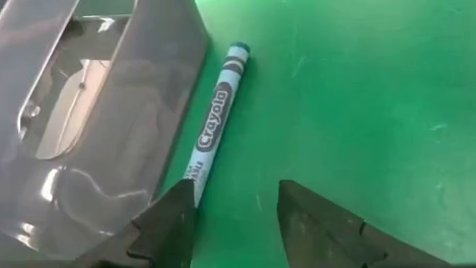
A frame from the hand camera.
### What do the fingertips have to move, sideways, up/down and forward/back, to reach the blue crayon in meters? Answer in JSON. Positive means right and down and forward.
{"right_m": -0.012, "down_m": -0.009, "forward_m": 0.014}

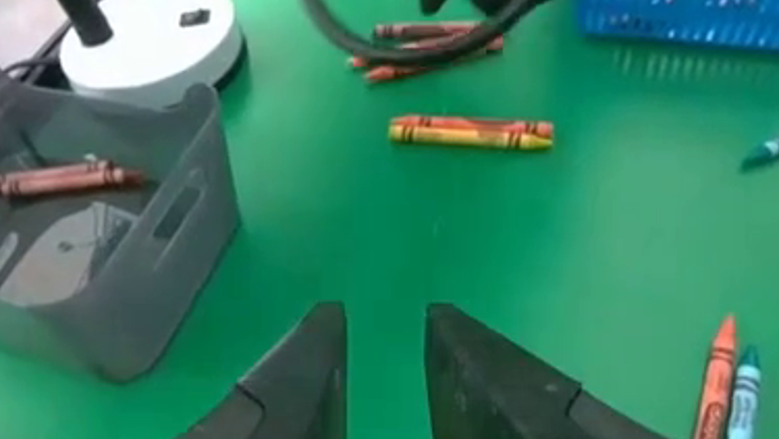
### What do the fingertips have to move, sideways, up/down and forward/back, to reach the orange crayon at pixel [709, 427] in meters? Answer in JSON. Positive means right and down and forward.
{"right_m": 0.140, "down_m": 0.113, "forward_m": 0.122}

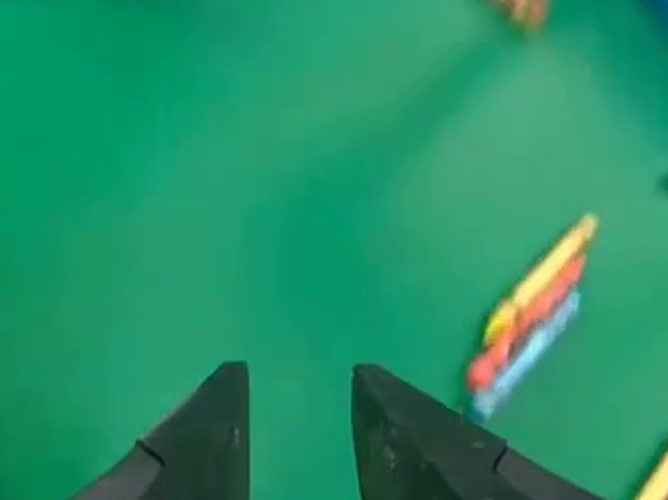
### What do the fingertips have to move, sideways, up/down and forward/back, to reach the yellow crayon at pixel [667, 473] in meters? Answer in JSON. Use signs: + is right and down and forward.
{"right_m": 0.172, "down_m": 0.119, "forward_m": 0.136}

